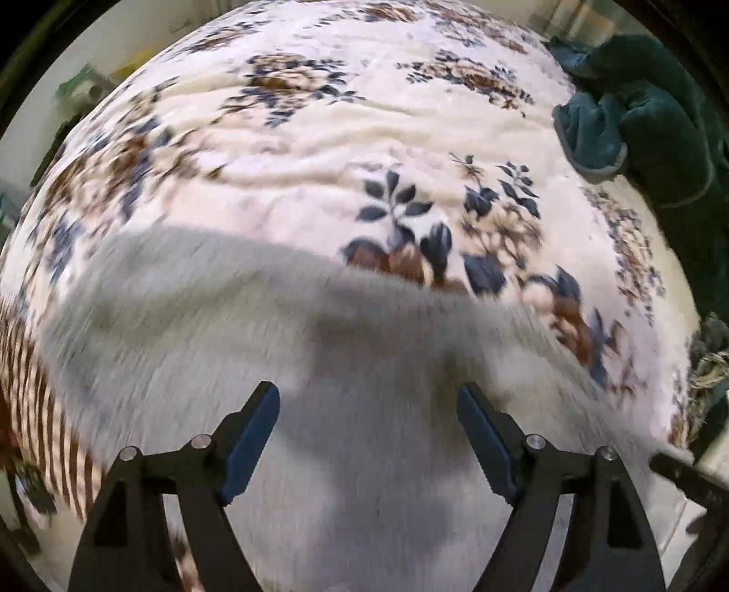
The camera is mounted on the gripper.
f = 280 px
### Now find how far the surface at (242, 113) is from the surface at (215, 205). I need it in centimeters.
16.4 cm

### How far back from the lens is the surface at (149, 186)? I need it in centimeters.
24.8 cm

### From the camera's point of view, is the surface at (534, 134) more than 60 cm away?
nope

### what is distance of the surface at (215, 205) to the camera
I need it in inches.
9.8 in

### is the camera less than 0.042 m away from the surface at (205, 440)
nope

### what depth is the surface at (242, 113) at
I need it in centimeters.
28.6 cm

